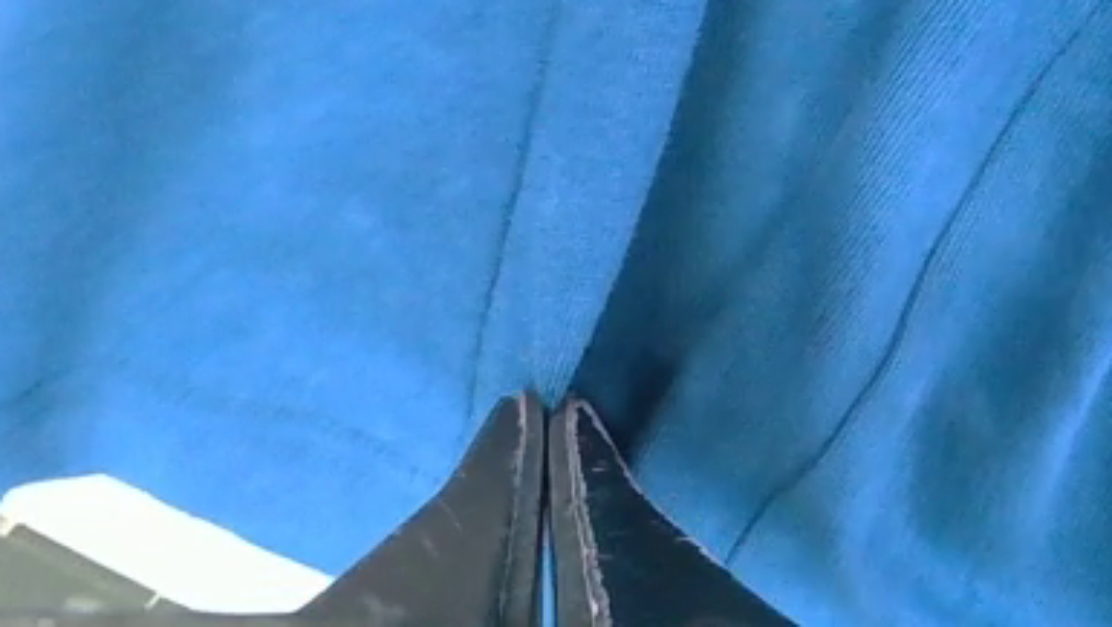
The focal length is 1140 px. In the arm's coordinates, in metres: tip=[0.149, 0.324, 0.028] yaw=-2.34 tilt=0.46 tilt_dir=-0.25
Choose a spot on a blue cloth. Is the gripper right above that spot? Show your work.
Blue cloth: pixel (859, 30)
Spot straight below the gripper: (565, 383)
Gap right in the image ≈ 0.034 m
Gap up in the image ≈ 0.051 m
Image right, in the arm's axes = (cos(yaw), sin(yaw)) = (cos(-2.34), sin(-2.34)) = (-0.696, -0.718)
Image up, in the arm's axes = (-sin(yaw), cos(yaw)) = (0.718, -0.696)
Move = gap right × image right + gap up × image up = 0.034 × (-0.696, -0.718) + 0.051 × (0.718, -0.696) = (0.013, -0.060) m
Target = tip + move = (0.149, 0.324) + (0.013, -0.060) = (0.162, 0.264) m
Length of the move = √(0.013² + (-0.060)²) = 0.061 m
Lined up (within 0.02 m)? 0.061 ≥ 0.02, so no
